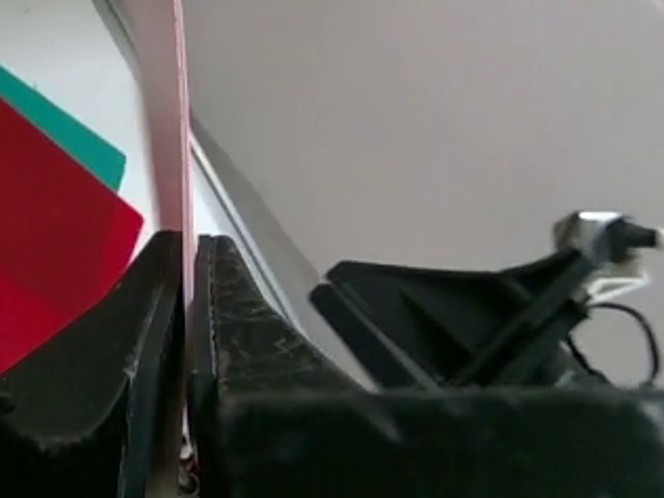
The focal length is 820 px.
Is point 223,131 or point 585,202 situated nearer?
point 585,202

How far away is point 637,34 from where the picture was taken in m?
0.722

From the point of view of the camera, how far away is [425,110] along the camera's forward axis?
78.7 cm

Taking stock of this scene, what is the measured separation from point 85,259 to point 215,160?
26.5 centimetres

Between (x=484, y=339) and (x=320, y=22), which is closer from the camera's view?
(x=484, y=339)

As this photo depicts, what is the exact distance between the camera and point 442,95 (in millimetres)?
780

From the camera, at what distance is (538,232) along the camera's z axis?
2.550 feet

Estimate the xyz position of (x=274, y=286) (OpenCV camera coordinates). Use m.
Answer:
(-0.059, 0.037, 0.835)

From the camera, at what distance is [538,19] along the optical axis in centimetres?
74.1

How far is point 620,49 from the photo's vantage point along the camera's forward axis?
2.386 feet

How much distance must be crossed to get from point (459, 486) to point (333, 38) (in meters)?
0.799

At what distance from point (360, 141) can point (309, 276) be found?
150mm

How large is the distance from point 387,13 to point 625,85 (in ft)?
0.720

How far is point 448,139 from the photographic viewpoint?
78.6 centimetres

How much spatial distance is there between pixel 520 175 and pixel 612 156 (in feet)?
0.258

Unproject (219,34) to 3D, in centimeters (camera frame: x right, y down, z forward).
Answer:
(-11.8, -22.6, 84.3)

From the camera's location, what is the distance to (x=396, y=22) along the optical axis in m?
0.779

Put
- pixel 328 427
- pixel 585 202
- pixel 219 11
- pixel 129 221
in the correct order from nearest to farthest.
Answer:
pixel 328 427
pixel 129 221
pixel 585 202
pixel 219 11

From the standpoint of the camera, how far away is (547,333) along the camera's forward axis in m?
0.401

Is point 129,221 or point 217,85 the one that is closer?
point 129,221

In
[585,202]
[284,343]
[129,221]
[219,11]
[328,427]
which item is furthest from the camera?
[219,11]

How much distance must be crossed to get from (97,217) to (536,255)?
398 mm

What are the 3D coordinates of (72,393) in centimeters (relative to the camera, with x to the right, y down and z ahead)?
(-2.4, 1.4, 7.6)
